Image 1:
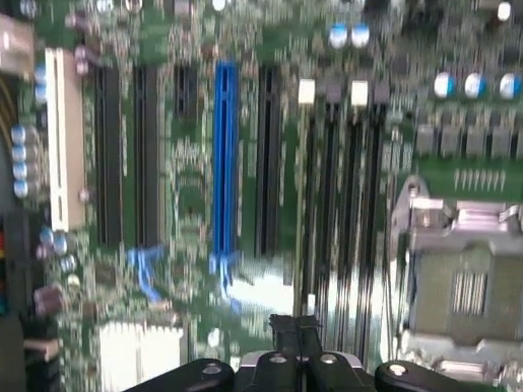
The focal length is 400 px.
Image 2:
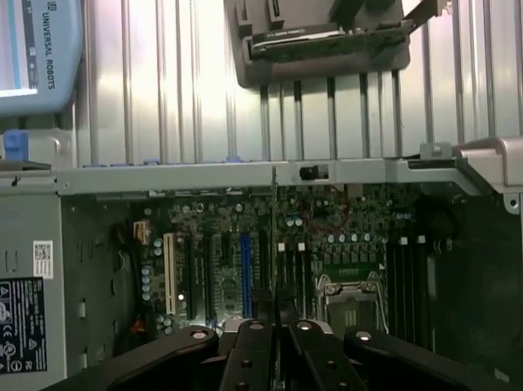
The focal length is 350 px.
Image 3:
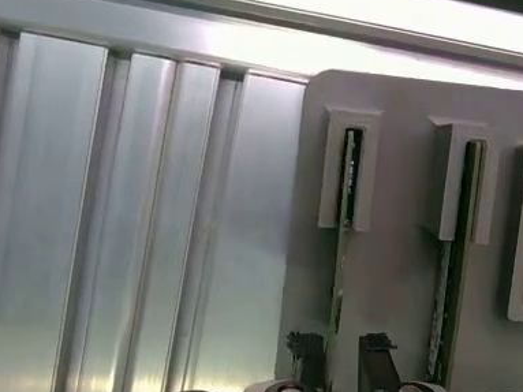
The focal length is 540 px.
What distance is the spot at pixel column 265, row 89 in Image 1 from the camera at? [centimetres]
The distance between the camera and the spot at pixel column 265, row 89 in Image 1 comes out to 18.7 cm.
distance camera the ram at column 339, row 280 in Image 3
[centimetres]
Along the camera's viewing axis, the ram at column 339, row 280 in Image 3 is 16.9 cm out.
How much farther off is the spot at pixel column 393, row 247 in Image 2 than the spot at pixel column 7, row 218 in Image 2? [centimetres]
The camera's distance to the spot at pixel column 393, row 247 in Image 2 is greater than its distance to the spot at pixel column 7, row 218 in Image 2 by 16.6 cm.
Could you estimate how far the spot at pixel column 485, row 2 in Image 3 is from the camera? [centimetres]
Looking through the camera, the spot at pixel column 485, row 2 in Image 3 is about 96.1 cm away.
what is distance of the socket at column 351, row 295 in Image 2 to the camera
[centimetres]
From where the picture was taken, the socket at column 351, row 295 in Image 2 is about 38.6 cm away.
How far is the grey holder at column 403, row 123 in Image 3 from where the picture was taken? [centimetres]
The distance from the camera to the grey holder at column 403, row 123 in Image 3 is 17.5 cm.
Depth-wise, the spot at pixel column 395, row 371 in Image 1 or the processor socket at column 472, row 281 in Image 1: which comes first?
Depth-wise, of the spot at pixel column 395, row 371 in Image 1 and the processor socket at column 472, row 281 in Image 1, the nearer is the spot at pixel column 395, row 371 in Image 1.
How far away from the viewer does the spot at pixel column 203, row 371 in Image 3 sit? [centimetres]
The spot at pixel column 203, row 371 in Image 3 appears at a camera distance of 19.9 cm.
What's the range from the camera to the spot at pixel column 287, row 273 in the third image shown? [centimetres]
From where the picture was taken, the spot at pixel column 287, row 273 in the third image shown is about 18.4 cm away.
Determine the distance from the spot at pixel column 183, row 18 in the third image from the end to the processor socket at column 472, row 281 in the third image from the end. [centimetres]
The segment joining the spot at pixel column 183, row 18 in the third image from the end and the processor socket at column 472, row 281 in the third image from the end has a length of 18.5 cm.
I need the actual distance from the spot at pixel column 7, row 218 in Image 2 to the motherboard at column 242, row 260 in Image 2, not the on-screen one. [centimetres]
From the spot at pixel column 7, row 218 in Image 2 to the motherboard at column 242, row 260 in Image 2 it is 22.1 cm.
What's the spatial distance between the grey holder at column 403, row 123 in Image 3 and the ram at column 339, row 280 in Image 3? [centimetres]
Straight-line distance, the grey holder at column 403, row 123 in Image 3 to the ram at column 339, row 280 in Image 3: 5.6 cm.
